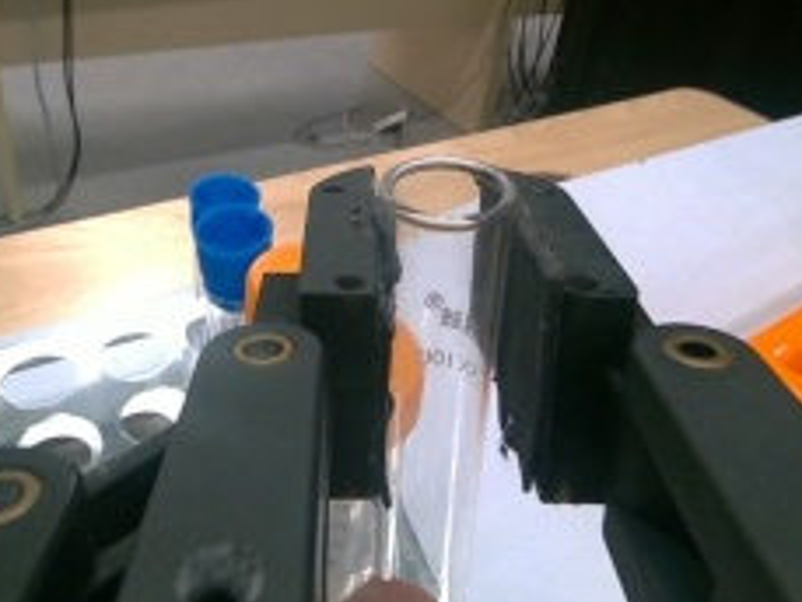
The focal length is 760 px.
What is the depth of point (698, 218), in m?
0.432
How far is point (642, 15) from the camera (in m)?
1.411
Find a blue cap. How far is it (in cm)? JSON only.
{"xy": [232, 232], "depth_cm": 16.1}
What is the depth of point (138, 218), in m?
0.423
